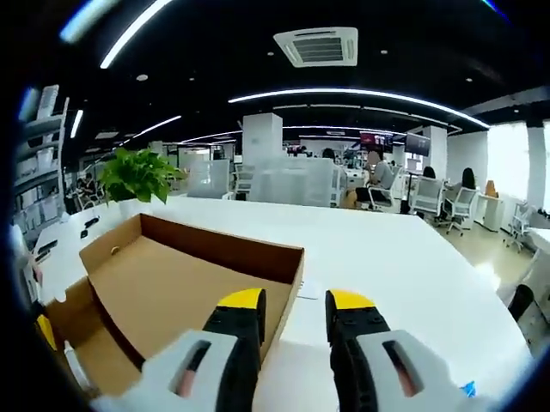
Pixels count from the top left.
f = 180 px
The distance from the potted plant at <137, 176> to the point at <299, 138> is 207 inches.
The distance from the point at <257, 299> to the point at <272, 193> is 37 inches.
The distance from the point at <440, 183> to the point at <364, 134> is 64 inches.
The distance from the point at <161, 260> to the point at <216, 274> is 4 inches.
In this image, the depth of the potted plant at <137, 176> is roughly 18 inches.
